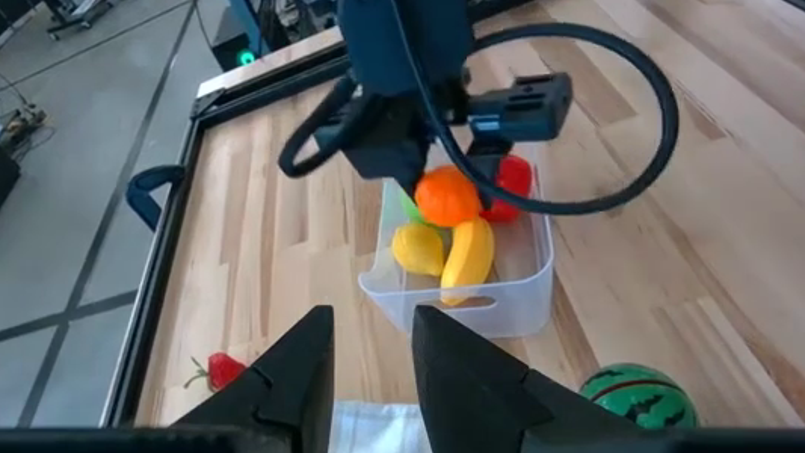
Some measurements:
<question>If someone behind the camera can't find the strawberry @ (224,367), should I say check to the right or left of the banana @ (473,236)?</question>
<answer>Left.</answer>
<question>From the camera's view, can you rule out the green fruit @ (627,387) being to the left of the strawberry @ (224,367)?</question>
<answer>Yes.</answer>
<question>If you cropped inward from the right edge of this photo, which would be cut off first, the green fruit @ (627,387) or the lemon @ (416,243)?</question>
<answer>The green fruit.</answer>
